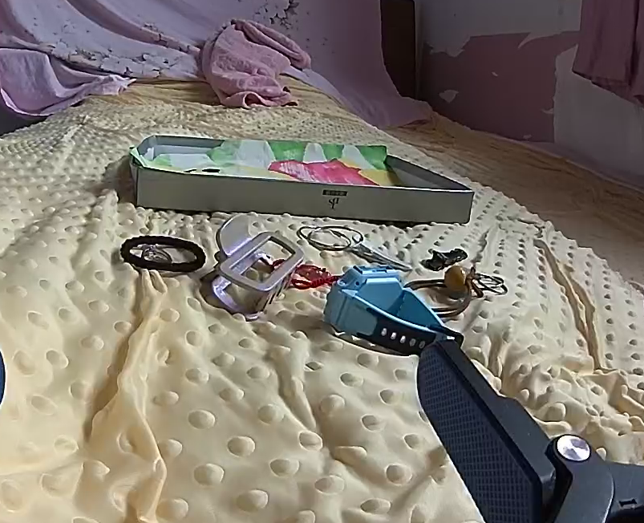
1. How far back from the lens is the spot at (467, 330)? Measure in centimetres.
29.6 centimetres.
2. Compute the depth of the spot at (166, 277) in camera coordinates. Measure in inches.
11.7 inches.
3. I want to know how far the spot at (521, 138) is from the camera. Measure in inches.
60.7 inches.
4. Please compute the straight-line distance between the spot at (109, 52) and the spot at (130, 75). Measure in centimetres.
12.8 centimetres.
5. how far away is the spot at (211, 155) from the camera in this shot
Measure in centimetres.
63.9 centimetres.
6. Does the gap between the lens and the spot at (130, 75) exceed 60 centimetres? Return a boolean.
True
